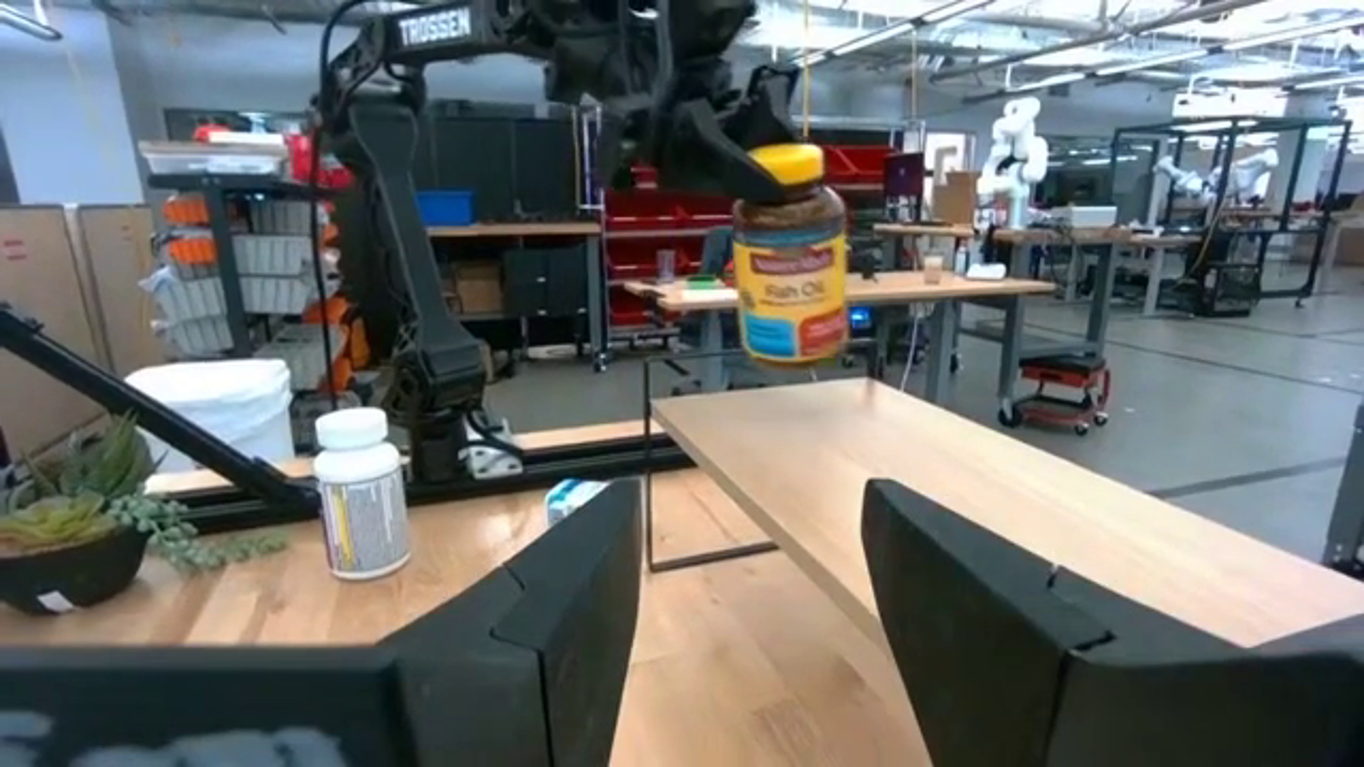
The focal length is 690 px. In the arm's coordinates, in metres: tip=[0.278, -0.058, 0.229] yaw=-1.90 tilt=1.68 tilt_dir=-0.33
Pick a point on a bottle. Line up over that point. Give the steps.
Bottle: at (789, 260)
Where the gripper would land: below the picture
Error right in the picture ~ 0.055 m
Error up in the picture ~ 0.345 m
Picture right, in the arm's axes = (cos(yaw), sin(yaw)) = (cos(-1.90), sin(-1.90)) = (-0.323, -0.946)
Picture up, in the arm's axes = (-sin(yaw), cos(yaw)) = (0.946, -0.323)
Move = error right * picture right + error up * picture up = 0.055 * (-0.323, -0.946) + 0.345 * (0.946, -0.323) = (0.309, -0.163) m
Goal = tip + move = (0.278, -0.058) + (0.309, -0.163) = (0.587, -0.221) m
Length of the move = sqrt(0.309**2 + (-0.163)**2) = 0.349 m
Lined up to begin with (within 0.02 m)? 0.349 >= 0.02, so no
